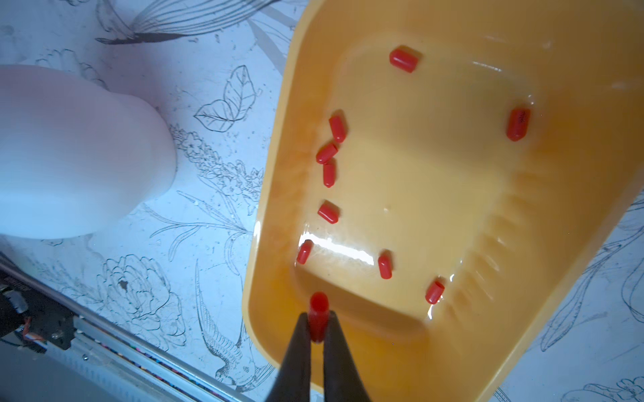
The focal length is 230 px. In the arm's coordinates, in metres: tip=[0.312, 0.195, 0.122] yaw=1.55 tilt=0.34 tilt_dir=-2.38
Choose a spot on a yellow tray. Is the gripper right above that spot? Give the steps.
Yellow tray: pixel (488, 212)
Going straight down, the gripper lands at: (347, 230)
Offset right in the picture ≈ 0.103 m
Offset up in the picture ≈ 0.023 m
Picture right, in the arm's axes = (cos(yaw), sin(yaw)) = (cos(1.55), sin(1.55)) = (0.021, 1.000)
Picture up, in the arm's axes = (-sin(yaw), cos(yaw)) = (-1.000, 0.021)
Move = offset right × picture right + offset up × picture up = 0.103 × (0.021, 1.000) + 0.023 × (-1.000, 0.021) = (-0.021, 0.103) m
Target = tip + move = (0.312, 0.195) + (-0.021, 0.103) = (0.291, 0.298) m
Distance to move = √((-0.021)² + 0.103²) = 0.105 m
Lined up (within 0.02 m)? 0.105 ≥ 0.02, so no
